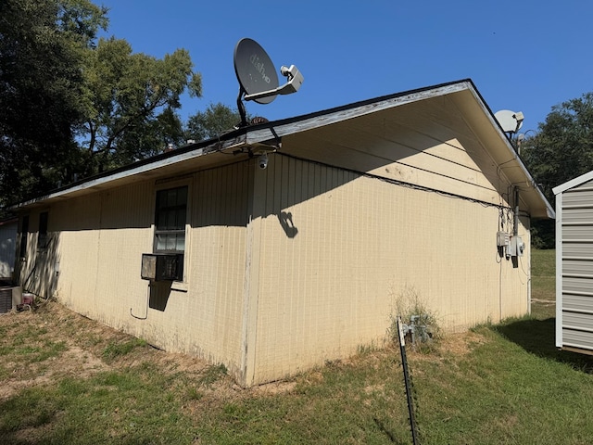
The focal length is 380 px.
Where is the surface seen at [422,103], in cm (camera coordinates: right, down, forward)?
(217, -205, 656)

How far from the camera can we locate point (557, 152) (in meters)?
39.6

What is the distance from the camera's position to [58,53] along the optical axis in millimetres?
10961

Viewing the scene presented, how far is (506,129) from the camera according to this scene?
28.8 feet

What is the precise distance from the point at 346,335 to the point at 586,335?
324cm

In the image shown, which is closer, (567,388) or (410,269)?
(567,388)

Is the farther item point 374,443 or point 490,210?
point 490,210

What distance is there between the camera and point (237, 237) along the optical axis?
4.55m

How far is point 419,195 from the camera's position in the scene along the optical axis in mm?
6762

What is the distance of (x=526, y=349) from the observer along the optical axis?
6.29 m

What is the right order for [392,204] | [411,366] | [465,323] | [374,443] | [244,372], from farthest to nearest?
[465,323], [392,204], [411,366], [244,372], [374,443]

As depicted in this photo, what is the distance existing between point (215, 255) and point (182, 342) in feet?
4.63

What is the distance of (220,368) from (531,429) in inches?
128

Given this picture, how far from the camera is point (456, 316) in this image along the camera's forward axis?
7430 millimetres

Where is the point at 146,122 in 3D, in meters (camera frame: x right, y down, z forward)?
(-8.24, -5.49, 21.05)

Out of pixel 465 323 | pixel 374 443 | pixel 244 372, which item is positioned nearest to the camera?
pixel 374 443

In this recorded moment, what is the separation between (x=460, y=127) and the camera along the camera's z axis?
7672 millimetres

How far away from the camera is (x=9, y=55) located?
32.1 ft

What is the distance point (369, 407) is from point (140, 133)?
67.5 feet

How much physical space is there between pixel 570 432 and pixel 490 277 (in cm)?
532

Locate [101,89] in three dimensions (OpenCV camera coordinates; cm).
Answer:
(-948, -646, 1856)

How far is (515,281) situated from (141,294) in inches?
337

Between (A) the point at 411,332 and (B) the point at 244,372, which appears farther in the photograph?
(A) the point at 411,332
